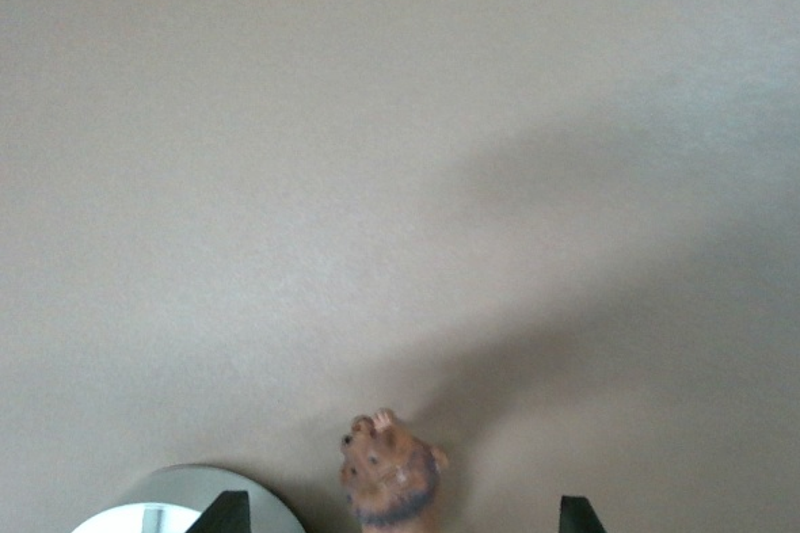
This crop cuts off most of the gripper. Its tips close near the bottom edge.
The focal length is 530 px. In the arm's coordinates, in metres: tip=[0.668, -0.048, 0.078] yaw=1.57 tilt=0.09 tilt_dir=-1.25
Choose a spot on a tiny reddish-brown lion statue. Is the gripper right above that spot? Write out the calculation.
Tiny reddish-brown lion statue: pixel (396, 518)
Going straight down, the gripper lands at: (412, 500)
Error right in the picture ≈ -0.006 m
Error up in the picture ≈ -0.006 m
Picture right, in the arm's axes = (cos(yaw), sin(yaw)) = (cos(1.57), sin(1.57)) = (0.001, 1.000)
Picture up, in the arm's axes = (-sin(yaw), cos(yaw)) = (-1.000, 0.001)
Move = error right * picture right + error up * picture up = -0.006 * (0.001, 1.000) + (-0.006) * (-1.000, 0.001) = (0.006, -0.006) m
Goal = tip + move = (0.668, -0.048) + (0.006, -0.006) = (0.674, -0.054) m
Length of the move = sqrt(0.006^2 + (-0.006)^2) = 0.008 m
Lined up (within 0.02 m)? 0.008 < 0.02, so yes
